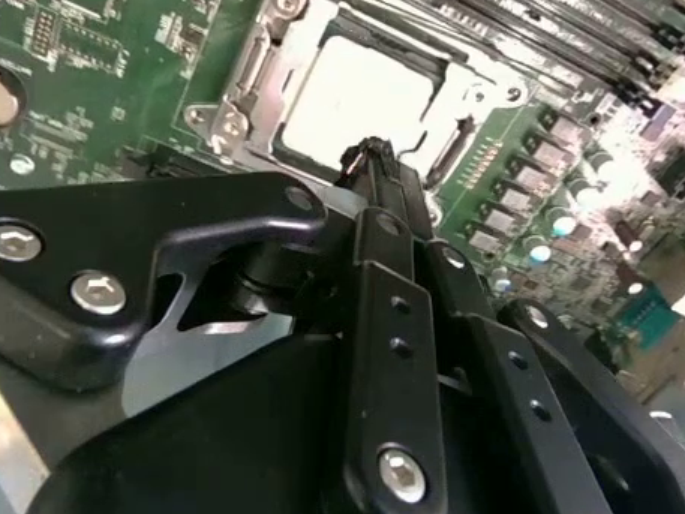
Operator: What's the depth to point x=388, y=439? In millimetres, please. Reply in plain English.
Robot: The depth of point x=388, y=439 is 70 mm.
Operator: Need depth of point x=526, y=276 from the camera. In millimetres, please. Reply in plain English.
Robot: From where the picture was taken, point x=526, y=276 is about 251 mm away.
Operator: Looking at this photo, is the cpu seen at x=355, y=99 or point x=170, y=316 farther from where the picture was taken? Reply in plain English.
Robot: Given the cpu seen at x=355, y=99 and point x=170, y=316, the farther one from the lens is the cpu seen at x=355, y=99.
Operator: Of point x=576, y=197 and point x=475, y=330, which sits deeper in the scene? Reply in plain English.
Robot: Of the pair point x=576, y=197 and point x=475, y=330, the one farther out is point x=576, y=197.
